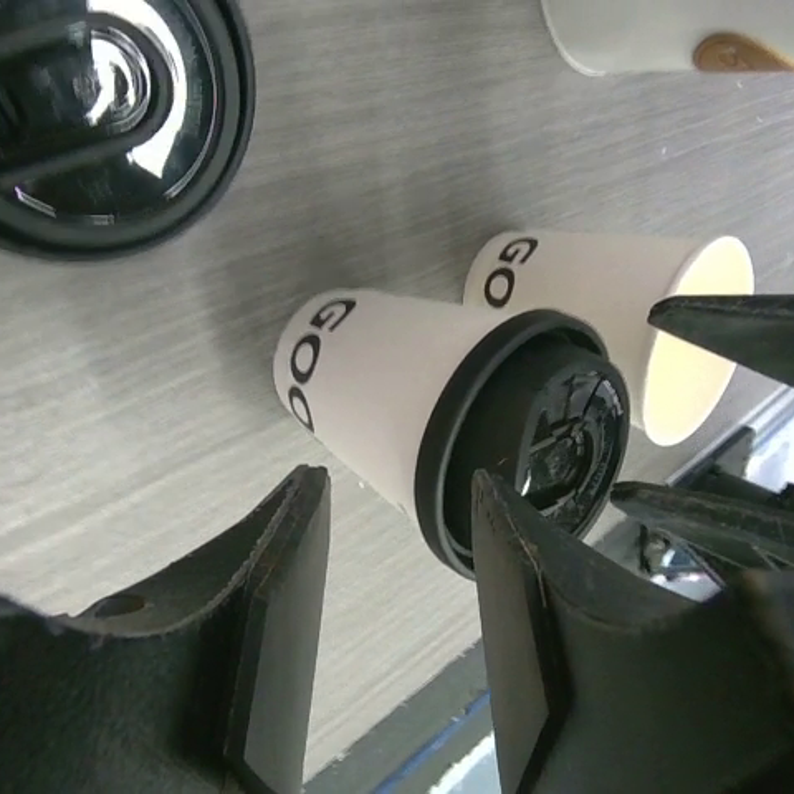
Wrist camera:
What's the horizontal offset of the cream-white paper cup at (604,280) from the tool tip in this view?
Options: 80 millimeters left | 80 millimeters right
80 millimeters right
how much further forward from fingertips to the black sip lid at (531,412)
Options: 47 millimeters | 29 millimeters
29 millimeters
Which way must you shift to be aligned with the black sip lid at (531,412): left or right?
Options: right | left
right
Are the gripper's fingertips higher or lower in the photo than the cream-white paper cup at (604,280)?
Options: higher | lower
lower
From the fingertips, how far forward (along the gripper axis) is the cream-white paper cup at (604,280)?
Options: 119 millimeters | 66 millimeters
119 millimeters
